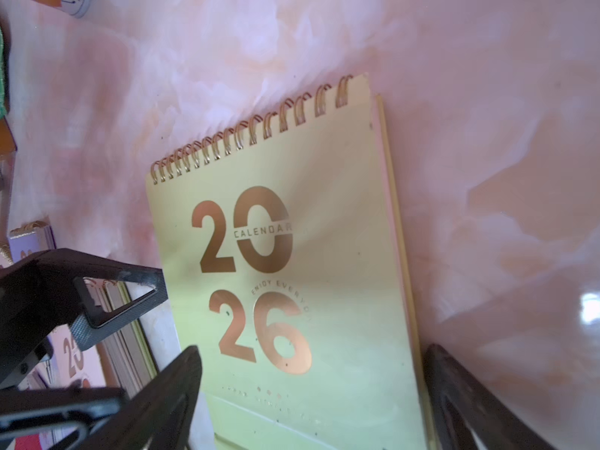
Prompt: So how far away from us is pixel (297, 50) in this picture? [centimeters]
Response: 10.5

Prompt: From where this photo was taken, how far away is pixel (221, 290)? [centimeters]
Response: 13.7

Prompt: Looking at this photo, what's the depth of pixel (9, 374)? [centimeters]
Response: 13.1

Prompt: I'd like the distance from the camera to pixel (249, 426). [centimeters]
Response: 14.5

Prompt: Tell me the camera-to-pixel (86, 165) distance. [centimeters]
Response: 24.1

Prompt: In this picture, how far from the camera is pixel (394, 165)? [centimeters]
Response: 9.2

